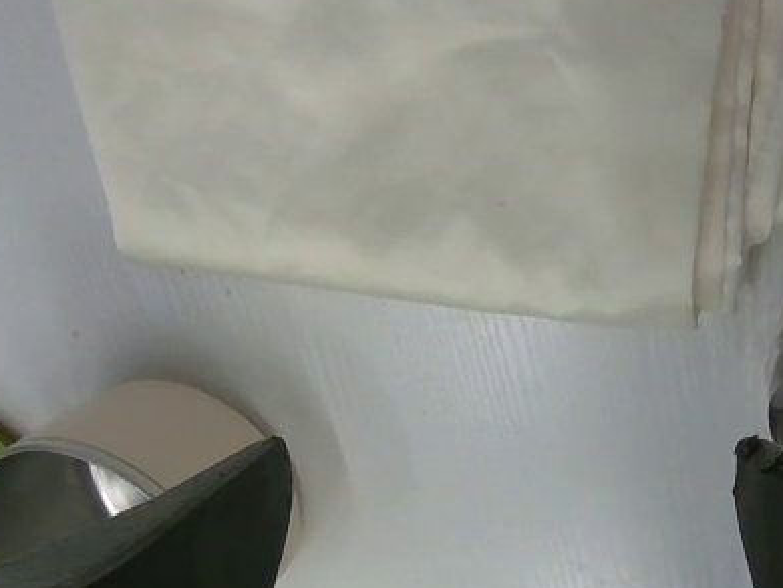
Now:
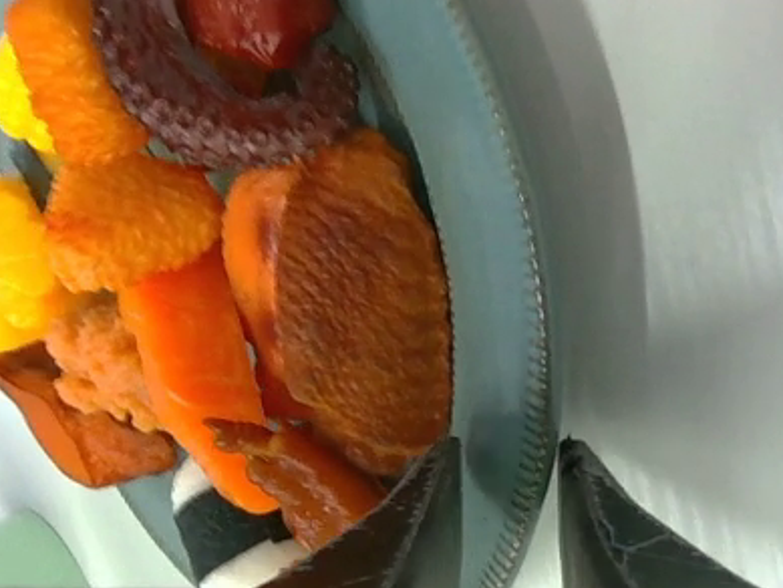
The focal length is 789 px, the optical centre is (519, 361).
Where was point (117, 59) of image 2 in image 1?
out of view
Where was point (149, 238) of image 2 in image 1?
out of view
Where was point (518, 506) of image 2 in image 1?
out of view
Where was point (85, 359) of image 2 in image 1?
out of view
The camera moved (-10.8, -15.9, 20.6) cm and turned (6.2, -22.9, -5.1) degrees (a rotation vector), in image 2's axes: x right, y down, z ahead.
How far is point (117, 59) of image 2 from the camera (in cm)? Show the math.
Same point in image 1: out of view, so can't triangulate
Estimated depth ≈ 13.6 cm
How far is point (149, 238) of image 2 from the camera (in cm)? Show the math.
Same point in image 1: out of view, so can't triangulate
Estimated depth ≈ 15.6 cm
